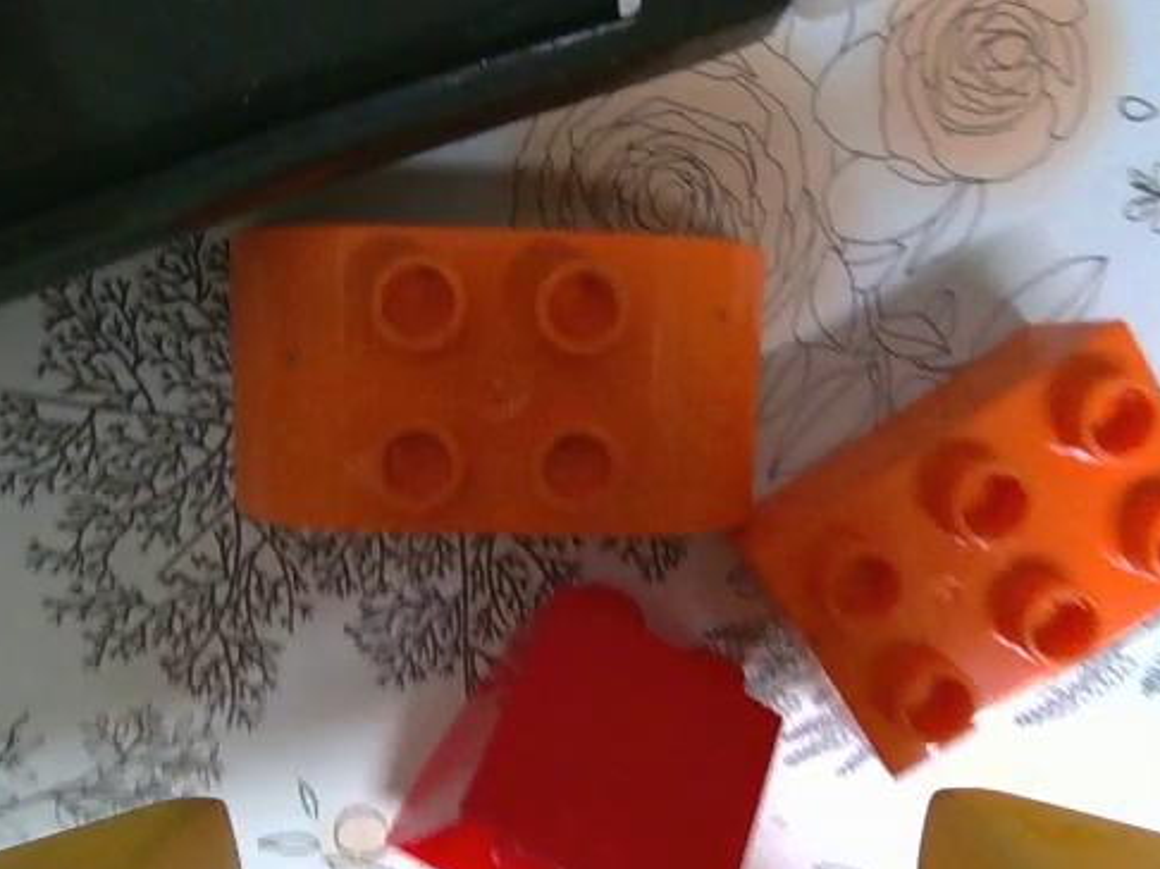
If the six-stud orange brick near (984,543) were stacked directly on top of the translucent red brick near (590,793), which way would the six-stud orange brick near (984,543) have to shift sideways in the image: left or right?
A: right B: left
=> B
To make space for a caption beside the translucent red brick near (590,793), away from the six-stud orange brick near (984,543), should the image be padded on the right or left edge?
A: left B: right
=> A
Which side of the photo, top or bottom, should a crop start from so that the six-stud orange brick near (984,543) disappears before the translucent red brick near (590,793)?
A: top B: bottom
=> A
